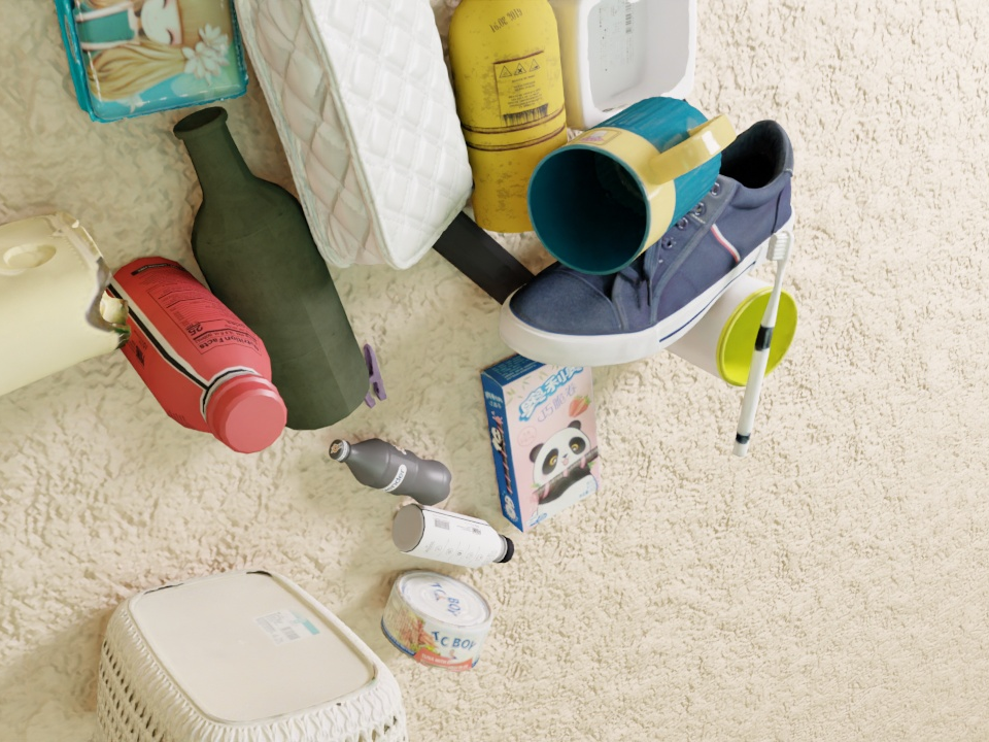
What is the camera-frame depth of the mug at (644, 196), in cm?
58.3
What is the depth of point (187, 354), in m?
0.486
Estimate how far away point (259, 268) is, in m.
0.543
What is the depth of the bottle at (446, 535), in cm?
77.8
